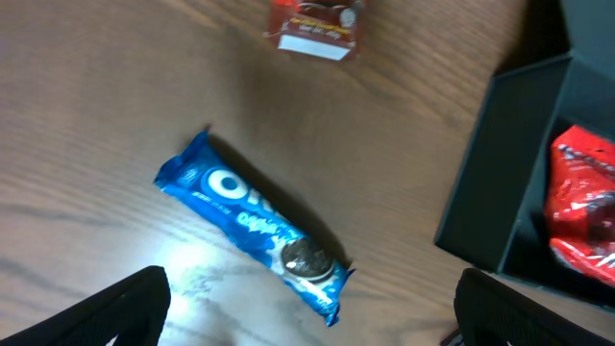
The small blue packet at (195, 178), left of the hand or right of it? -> left
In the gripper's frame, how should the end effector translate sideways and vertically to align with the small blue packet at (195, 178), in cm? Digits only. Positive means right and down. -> [-8.3, 3.1]
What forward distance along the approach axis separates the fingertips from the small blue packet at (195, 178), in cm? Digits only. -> 13.1
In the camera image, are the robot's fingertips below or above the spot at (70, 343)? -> above
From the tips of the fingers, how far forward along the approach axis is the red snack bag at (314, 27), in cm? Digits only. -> 18.7
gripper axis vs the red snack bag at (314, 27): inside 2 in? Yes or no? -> no
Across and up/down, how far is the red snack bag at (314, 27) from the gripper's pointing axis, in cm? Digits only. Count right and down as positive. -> [0.4, -6.8]
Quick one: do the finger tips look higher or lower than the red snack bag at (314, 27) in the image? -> lower
